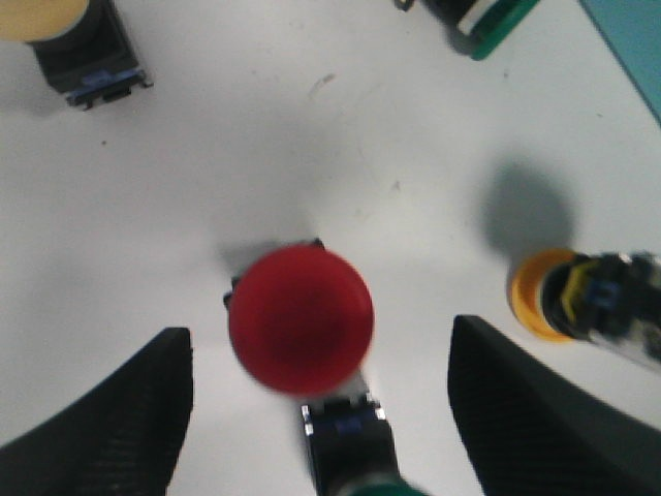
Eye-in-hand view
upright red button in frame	Y
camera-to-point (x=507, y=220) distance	0.22 m
